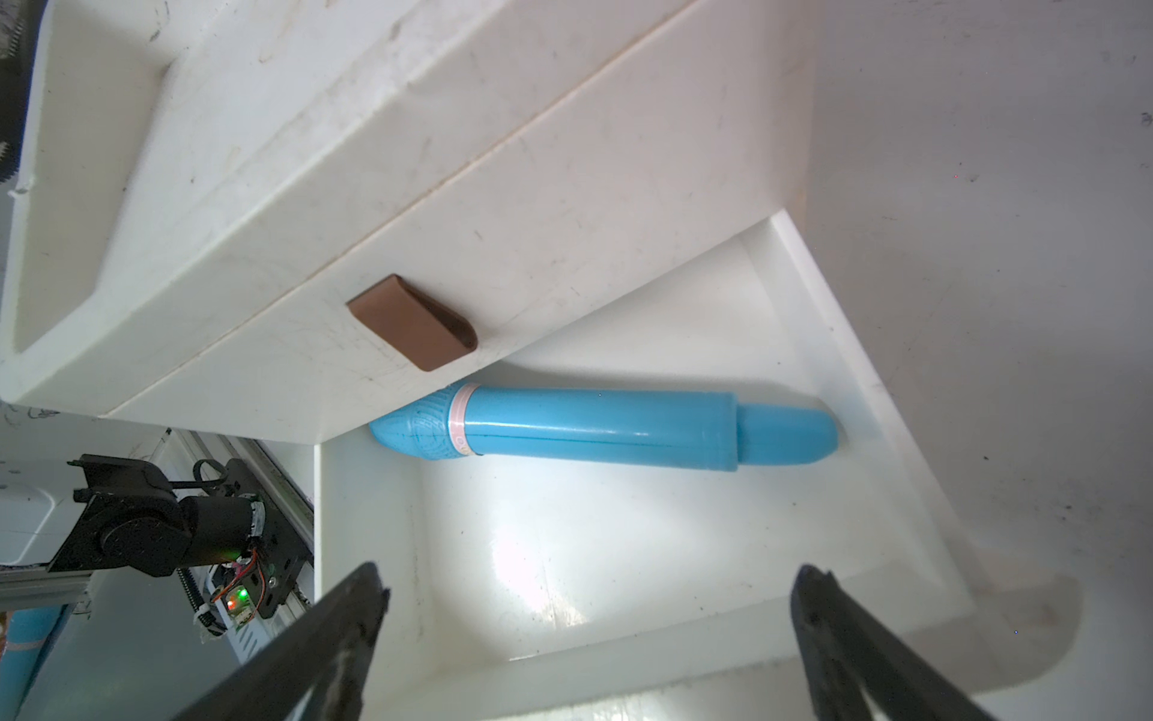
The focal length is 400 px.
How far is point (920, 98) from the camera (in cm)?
27.9
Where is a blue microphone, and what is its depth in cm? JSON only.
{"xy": [600, 431], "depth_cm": 18.5}
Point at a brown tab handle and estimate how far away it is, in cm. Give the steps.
Location: (411, 321)
Endpoints: (370, 287), (460, 357)
Apparent size = √((460 − 370)² + (357 − 287)²) = 114 px
True size ≈ 3.5 cm
Distance from the camera = focal length × true size ÷ apparent size = 400 × 3.5 ÷ 114 = 12.3 cm
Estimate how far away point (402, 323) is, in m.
0.128
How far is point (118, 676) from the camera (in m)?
0.476
